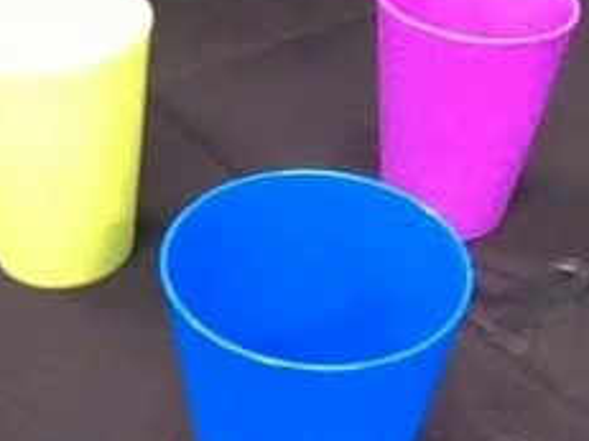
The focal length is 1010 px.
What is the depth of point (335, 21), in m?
0.472
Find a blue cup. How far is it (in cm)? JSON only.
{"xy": [314, 284], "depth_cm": 24.7}
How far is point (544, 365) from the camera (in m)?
0.302
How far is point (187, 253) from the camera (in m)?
0.215
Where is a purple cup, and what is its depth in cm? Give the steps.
Position in the image: (518, 16)
Opposite edges: (378, 57), (538, 117)
Size in pixels = sqrt((538 - 378)^2 + (117 - 57)^2) = 171 px
Real size ≈ 5.4 cm
Distance = focal length * real size / size in pixels = 1010 * 5.4 / 171 = 31.9 cm
